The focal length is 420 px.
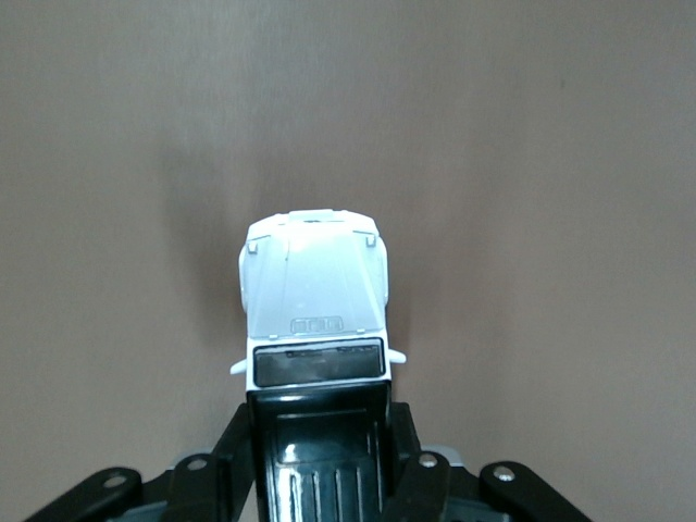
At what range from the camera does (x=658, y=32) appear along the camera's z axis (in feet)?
0.56

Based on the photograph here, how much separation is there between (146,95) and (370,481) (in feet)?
0.50

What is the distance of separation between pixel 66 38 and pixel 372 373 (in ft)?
0.51

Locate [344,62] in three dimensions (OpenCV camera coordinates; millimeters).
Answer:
(-3, -76, 158)

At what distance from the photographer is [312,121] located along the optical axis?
0.16 metres

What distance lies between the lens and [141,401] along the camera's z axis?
167mm

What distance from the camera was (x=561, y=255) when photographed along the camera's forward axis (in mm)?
179

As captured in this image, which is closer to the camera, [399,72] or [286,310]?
[286,310]

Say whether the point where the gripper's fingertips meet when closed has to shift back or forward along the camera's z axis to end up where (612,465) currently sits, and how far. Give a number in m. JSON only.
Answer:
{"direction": "forward", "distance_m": 0.033}

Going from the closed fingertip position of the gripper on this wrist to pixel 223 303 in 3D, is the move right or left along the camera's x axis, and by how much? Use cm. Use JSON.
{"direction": "left", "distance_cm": 4.0}

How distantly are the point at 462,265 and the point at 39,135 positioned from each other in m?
0.17

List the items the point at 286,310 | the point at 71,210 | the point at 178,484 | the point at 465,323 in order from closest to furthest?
the point at 178,484 < the point at 286,310 < the point at 71,210 < the point at 465,323

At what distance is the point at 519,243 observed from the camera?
0.18 meters

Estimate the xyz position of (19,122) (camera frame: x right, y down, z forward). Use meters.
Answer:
(-0.118, -0.051, 0.148)

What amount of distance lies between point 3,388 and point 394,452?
0.492ft

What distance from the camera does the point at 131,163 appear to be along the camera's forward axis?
154 mm

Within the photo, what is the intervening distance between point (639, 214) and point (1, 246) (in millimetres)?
255

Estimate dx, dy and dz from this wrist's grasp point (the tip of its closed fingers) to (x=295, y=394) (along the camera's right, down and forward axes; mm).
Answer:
(-6, -24, -40)

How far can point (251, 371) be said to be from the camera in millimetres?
126

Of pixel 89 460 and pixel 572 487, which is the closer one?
pixel 89 460

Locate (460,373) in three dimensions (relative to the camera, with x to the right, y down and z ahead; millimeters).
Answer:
(47, 47, 182)

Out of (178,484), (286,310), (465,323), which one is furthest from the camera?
(465,323)

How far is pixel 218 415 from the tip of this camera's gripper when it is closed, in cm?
4.5

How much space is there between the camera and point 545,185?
17.4 centimetres

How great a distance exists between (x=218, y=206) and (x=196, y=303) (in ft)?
0.13

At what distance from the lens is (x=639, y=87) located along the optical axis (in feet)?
0.56

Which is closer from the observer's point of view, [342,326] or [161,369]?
[342,326]
